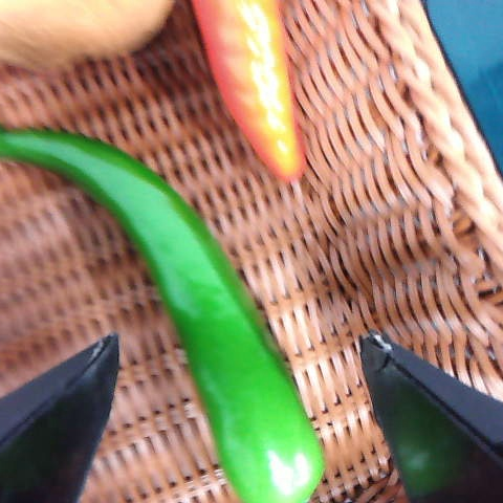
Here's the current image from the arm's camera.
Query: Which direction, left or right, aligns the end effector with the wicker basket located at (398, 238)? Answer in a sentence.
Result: From the hand's current position, the wicker basket located at (398, 238) is to the right.
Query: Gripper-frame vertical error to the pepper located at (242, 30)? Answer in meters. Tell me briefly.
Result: The gripper should go 0.084 m up.
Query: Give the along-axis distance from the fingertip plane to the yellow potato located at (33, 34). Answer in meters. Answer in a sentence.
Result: Looking down the gripper's axis, the fingertips are behind the yellow potato located at (33, 34) by 0.043 m.
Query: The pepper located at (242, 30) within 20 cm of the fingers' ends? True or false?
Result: true
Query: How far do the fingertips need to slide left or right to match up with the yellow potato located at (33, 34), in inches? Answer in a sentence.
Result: I need to move sideways to line up with the yellow potato located at (33, 34), and the move is 2.5 in to the left.
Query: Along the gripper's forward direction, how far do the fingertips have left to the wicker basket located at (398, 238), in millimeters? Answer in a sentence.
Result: For the fingertips to be even with the wicker basket located at (398, 238), the arm must advance 24 mm.
